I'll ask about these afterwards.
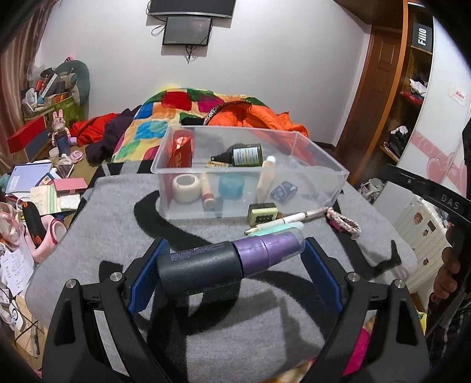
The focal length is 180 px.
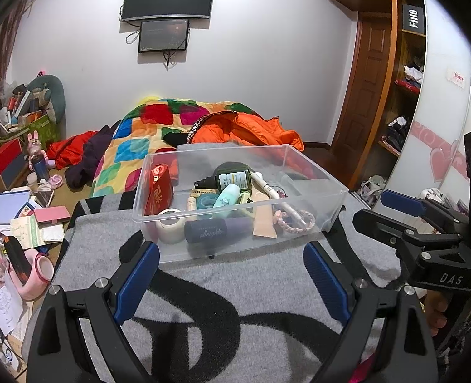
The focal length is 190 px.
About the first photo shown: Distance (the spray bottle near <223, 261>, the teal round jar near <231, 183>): 4.7 inches
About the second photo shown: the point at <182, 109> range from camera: 32.3 inches
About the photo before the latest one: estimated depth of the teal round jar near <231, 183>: 7.8 inches
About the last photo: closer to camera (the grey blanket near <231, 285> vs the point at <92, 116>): The grey blanket near <231, 285>
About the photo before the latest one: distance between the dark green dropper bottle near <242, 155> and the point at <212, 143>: 2.4 inches
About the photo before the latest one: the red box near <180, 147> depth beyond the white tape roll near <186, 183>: 3.0 inches
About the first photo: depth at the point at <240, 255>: 3.6 inches
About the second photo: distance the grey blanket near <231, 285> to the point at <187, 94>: 67.9 inches
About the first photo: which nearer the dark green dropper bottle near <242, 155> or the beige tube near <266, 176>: The beige tube
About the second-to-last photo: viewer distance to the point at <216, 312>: 5.1 inches
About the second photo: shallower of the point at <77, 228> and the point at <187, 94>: The point at <77, 228>
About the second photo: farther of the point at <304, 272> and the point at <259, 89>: The point at <259, 89>
